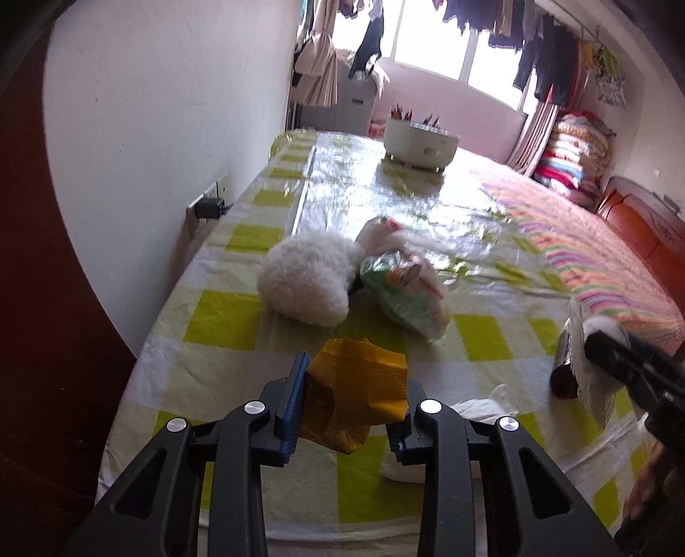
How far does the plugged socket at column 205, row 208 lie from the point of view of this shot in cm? about 53.2 cm
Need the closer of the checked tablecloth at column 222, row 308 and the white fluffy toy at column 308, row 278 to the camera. the white fluffy toy
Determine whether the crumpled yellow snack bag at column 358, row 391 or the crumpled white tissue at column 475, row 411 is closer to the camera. the crumpled yellow snack bag
